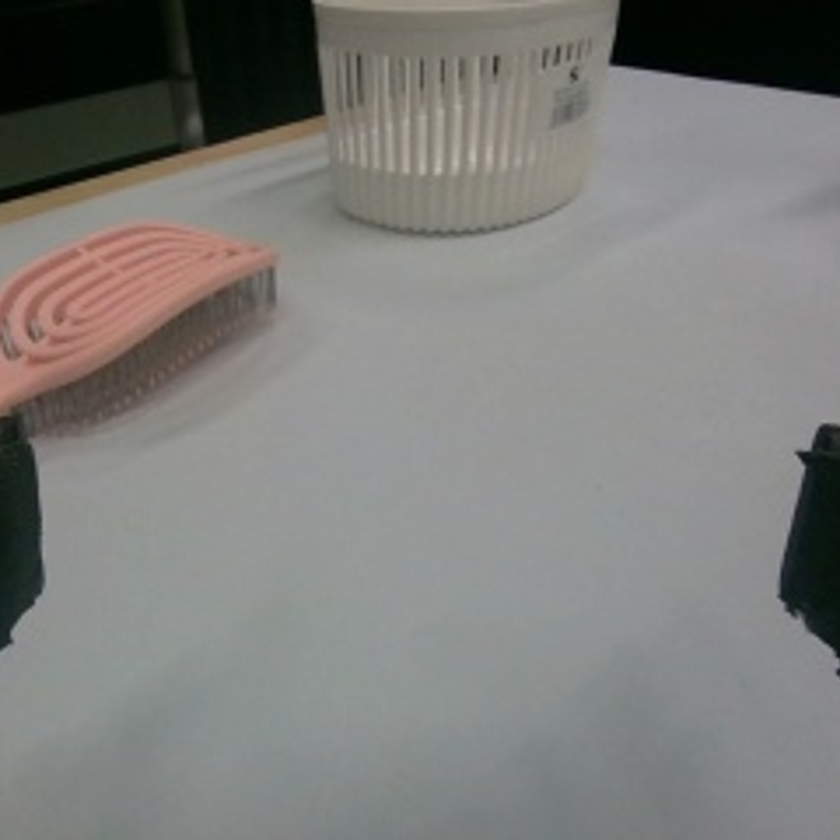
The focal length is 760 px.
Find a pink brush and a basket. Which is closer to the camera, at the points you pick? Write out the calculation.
Pink brush: at (110, 313), depth ≈ 25.7 cm
Basket: at (460, 78), depth ≈ 33.0 cm
Compare the depths: 25.7 < 33.0
Answer: pink brush
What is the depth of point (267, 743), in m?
0.162
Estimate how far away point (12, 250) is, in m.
0.393
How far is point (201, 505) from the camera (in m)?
0.225
